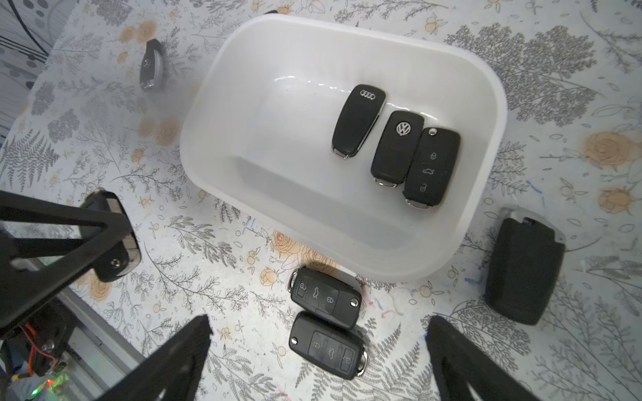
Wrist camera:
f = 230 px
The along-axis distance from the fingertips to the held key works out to 7.5 cm.
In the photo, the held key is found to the left of the gripper.
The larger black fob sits 16.7 cm from the camera.
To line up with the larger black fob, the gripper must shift right.
